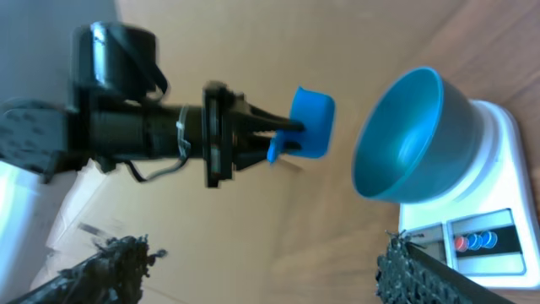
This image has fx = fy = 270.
I need the deep round teal-blue bowl at <418, 139> lined up with the gripper without moving the gripper. Should I move it left or right, as it appears in the image?
A. right B. left
B.
The white scale at <473, 226>: move left or right to align with the gripper?
A. left B. right
A.
To get to the deep round teal-blue bowl at <418, 139>, what vertical direction in the photo does the white scale at <473, 226> need to move in?
A. down B. up
B.
